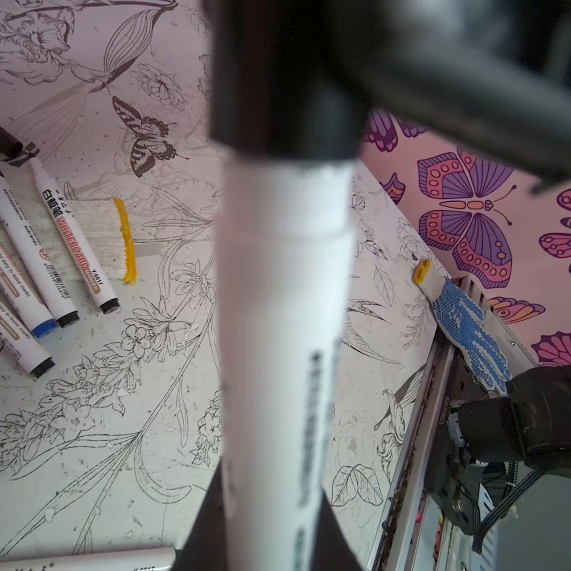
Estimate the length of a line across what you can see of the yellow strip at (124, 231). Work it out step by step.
Real size ≈ 6.8 cm
Opposite edges: (121, 200), (131, 284)
Size in pixels = sqrt((131 - 121)^2 + (284 - 200)^2) = 85 px
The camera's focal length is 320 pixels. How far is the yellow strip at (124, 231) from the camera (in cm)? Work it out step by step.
Depth = focal length * real size / size in pixels = 320 * 6.8 / 85 = 25.6 cm
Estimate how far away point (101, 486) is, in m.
0.198
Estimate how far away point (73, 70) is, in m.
0.310
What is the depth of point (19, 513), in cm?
17.5
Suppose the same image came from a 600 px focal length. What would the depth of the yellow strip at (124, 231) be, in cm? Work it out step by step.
Depth = focal length * real size / size in pixels = 600 * 6.8 / 85 = 48.0 cm
